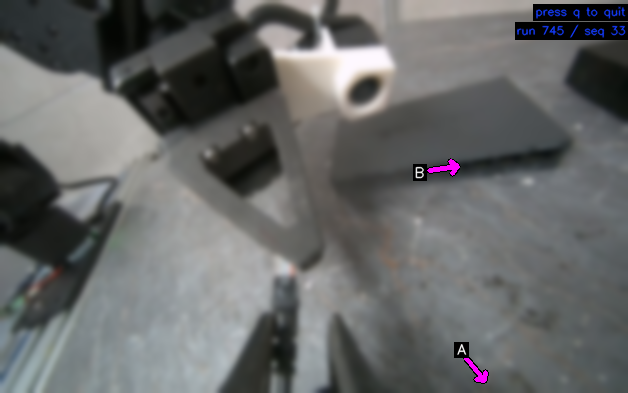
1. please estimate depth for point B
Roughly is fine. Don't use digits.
Seventeen centimetres
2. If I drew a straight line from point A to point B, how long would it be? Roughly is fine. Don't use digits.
Thirteen centimetres
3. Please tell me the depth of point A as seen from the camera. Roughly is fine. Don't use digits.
Ten centimetres
